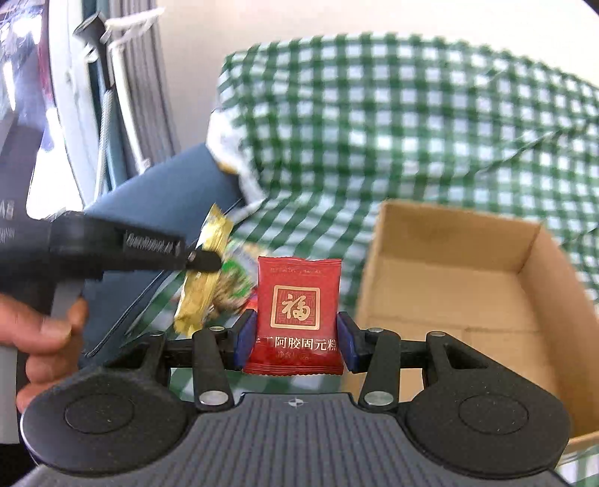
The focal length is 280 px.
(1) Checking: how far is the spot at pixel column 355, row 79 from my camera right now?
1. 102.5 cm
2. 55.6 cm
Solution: 2
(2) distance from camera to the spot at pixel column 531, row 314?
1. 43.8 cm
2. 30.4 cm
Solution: 2
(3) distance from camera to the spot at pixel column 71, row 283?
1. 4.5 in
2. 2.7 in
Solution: 1
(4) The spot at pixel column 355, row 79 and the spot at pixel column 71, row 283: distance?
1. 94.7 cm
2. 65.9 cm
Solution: 2
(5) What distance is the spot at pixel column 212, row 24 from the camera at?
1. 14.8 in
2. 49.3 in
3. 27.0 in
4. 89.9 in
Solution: 3
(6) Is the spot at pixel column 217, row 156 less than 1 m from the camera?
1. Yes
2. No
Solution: 1
